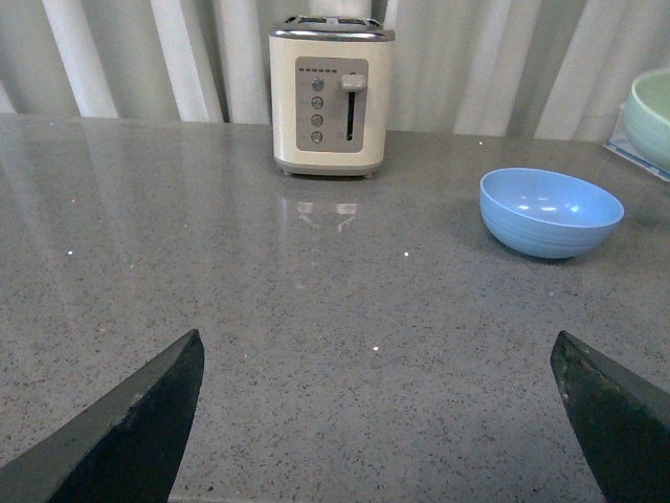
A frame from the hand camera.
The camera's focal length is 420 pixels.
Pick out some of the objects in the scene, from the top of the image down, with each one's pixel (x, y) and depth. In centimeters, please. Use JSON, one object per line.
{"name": "white curtain", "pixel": [561, 69], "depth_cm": 70.6}
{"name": "cream toaster", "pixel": [331, 75], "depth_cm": 48.0}
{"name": "blue bowl", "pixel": [545, 214], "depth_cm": 45.8}

